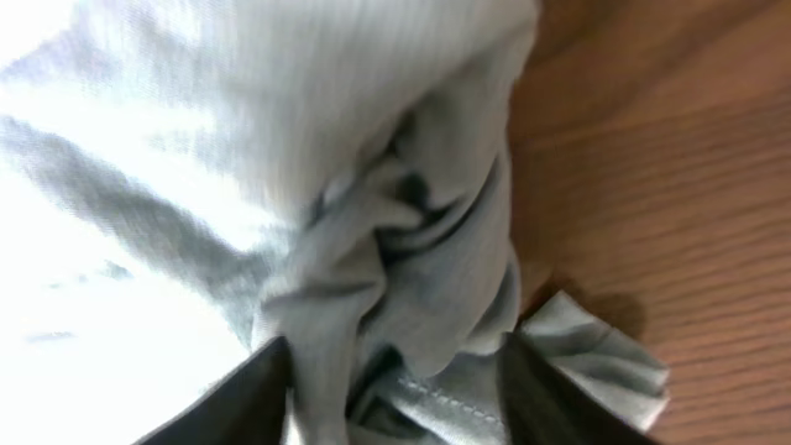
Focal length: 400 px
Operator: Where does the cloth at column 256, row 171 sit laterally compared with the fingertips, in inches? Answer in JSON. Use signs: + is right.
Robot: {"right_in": -1.3}
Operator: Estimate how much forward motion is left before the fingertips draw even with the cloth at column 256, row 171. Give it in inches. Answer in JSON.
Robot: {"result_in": 1.0}
